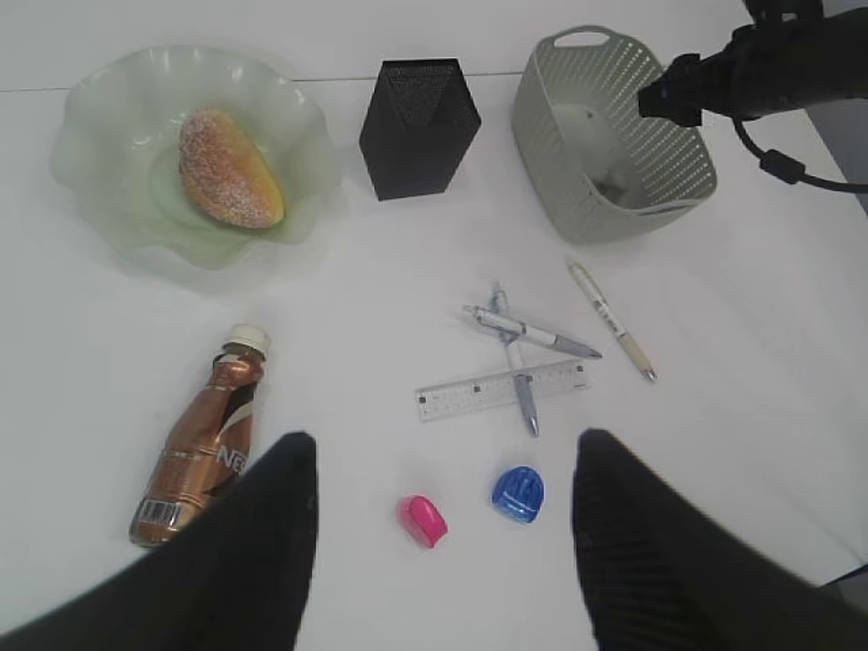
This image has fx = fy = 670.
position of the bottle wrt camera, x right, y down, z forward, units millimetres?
(-154, 103, 446)
